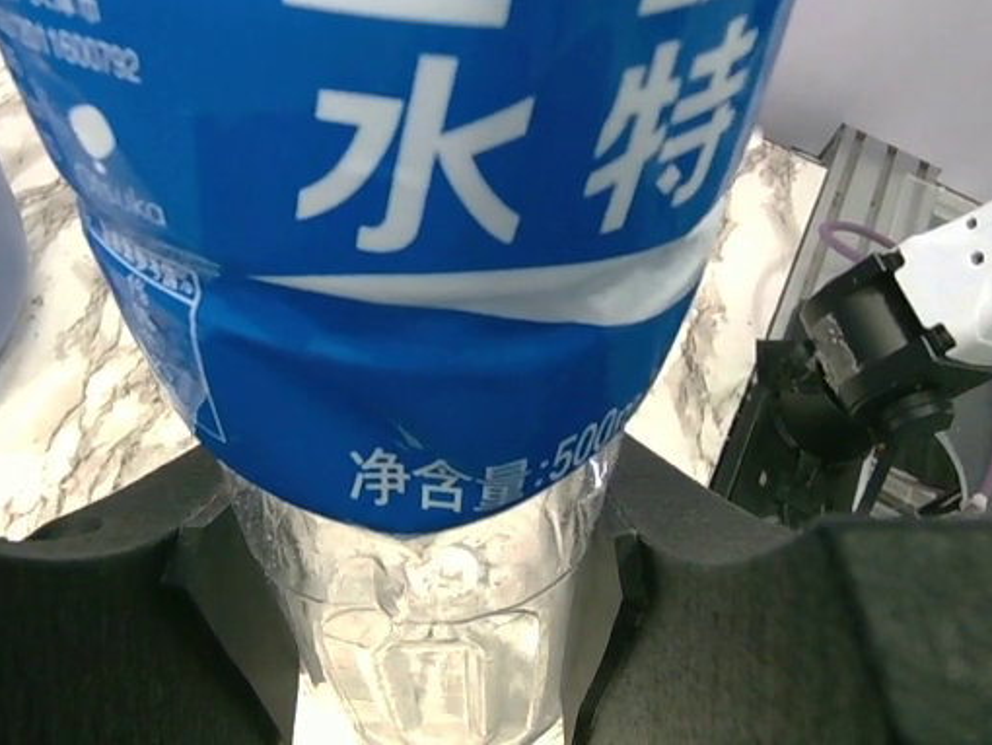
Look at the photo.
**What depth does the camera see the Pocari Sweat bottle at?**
The Pocari Sweat bottle lies at roughly 4.3 centimetres from the camera.

